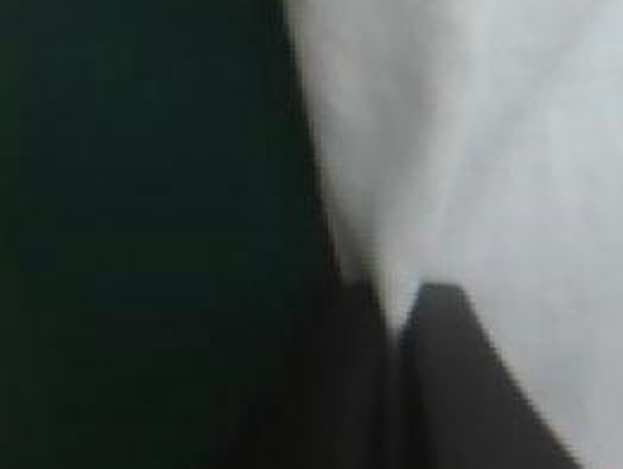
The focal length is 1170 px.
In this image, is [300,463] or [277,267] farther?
[277,267]

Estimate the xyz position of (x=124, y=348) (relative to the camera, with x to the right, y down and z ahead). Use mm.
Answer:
(-21, 12, 136)

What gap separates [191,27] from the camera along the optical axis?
0.122 meters

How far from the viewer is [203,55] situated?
0.124 metres

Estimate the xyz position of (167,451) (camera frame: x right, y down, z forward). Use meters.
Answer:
(-0.016, 0.024, 0.141)

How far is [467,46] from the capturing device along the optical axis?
0.390 ft

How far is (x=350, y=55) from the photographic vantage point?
120 millimetres

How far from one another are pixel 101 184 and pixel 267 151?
18mm

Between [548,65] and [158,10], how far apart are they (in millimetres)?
41

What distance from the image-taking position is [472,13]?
11.8 cm

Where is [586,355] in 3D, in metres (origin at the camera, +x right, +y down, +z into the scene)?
(0.030, 0.013, 0.132)

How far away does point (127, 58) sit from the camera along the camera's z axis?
0.406 feet

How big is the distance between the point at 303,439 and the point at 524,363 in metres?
0.049

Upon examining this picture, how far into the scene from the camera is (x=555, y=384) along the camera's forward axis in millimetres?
134

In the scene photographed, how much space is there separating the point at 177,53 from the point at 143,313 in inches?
1.18

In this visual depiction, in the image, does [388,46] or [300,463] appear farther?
[388,46]

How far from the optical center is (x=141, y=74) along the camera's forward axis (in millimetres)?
124

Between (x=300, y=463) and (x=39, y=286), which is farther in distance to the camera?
(x=39, y=286)

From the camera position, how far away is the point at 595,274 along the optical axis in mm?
129

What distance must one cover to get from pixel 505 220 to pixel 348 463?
4.7 centimetres

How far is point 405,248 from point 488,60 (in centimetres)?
2.2
